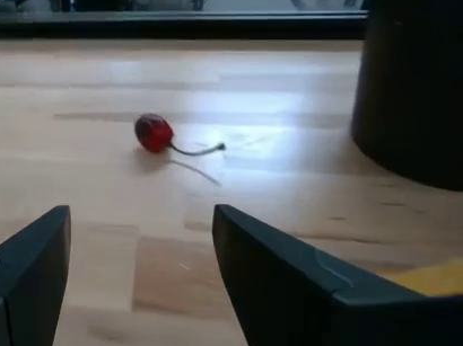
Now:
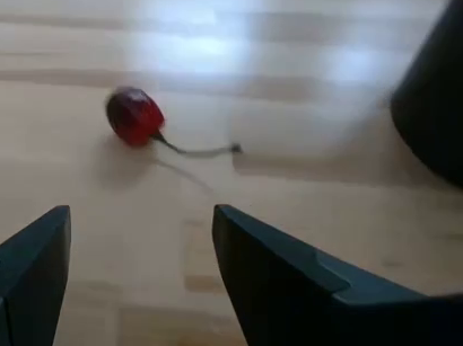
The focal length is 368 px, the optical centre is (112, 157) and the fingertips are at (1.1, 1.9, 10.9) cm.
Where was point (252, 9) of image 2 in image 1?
[243, 73]
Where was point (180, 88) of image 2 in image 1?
[189, 120]
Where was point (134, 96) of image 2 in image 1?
[152, 117]
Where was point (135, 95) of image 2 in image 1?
[153, 116]
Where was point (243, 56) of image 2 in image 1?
[237, 101]
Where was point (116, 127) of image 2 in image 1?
[141, 140]
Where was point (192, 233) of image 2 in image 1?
[193, 200]
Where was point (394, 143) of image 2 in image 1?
[349, 148]
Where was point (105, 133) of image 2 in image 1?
[134, 145]
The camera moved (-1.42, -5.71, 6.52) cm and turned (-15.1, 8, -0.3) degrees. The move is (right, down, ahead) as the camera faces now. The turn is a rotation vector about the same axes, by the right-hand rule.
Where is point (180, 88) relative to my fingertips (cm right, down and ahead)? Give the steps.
In image 1: (189, 120)
Lens distortion: small
Corrected for the turn = (189, 120) rotated by (15.1, -8, 0.3) degrees = (140, 19)
Shift in y = 19 - 88 = -69 px
Pixels from centre = 19 - 157 = -138 px
Depth = (focal length × move down - pixels from centre × move ahead) / shift = (368 × (-5.71) - (-138) × 6.52) / (-69) = (-2101.28 - (-899.76)) / (-69) = -1201.52 / (-69) = 17.4 cm
Right of the camera = (x - centre x) × depth / focal length = (180 - 112) × 17.4 / 368 = 3.2 cm
Down from the camera = (y - centre y) × depth / focal length = (88 - 157) × 17.4 / 368 = -3.3 cm
From the fingertips = (right, down, depth) - fingertips = (3.2, -3.3, 17.4) - (1.1, 1.9, 10.9) = (2.1, -5.2, 6.5) cm
Between the fingers? no
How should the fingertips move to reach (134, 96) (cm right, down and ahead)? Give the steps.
In image 1: (152, 117)
Lens distortion: small
Corrected for the turn = (152, 117) rotated by (15.1, -8, 0.3) degrees = (102, 14)
Shift in y = 14 - 96 = -82 px
Pixels from centre = 14 - 157 = -143 px
Depth = (focal length × move down - pixels from centre × move ahead) / shift = (368 × (-5.71) - (-143) × 6.52) / (-82) = (-2101.28 - (-932.36)) / (-82) = -1168.92 / (-82) = 14.3 cm
Right of the camera = (x - centre x) × depth / focal length = (134 - 112) × 14.3 / 368 = 0.9 cm
Down from the camera = (y - centre y) × depth / focal length = (96 - 157) × 14.3 / 368 = -2.4 cm
From the fingertips = (right, down, depth) - fingertips = (0.9, -2.4, 14.3) - (1.1, 1.9, 10.9) = (-0.2, -4.3, 3.4) cm
Between the fingers? no
